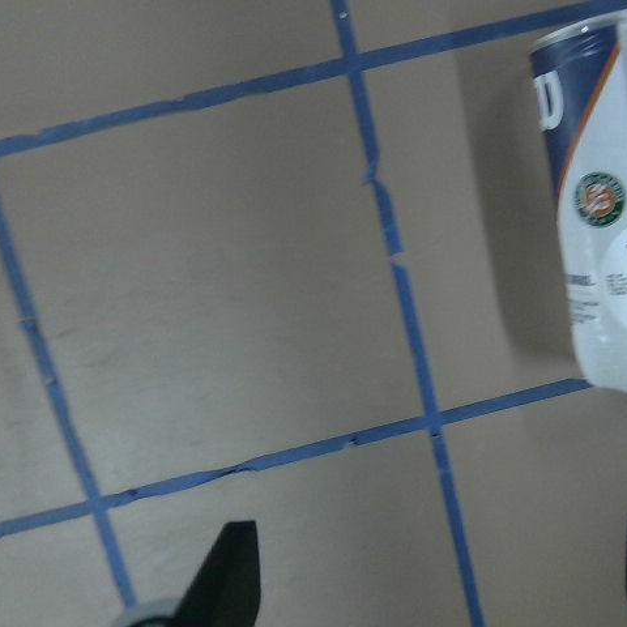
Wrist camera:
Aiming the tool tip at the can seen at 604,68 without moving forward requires 4 inches to the right and 7 inches up.
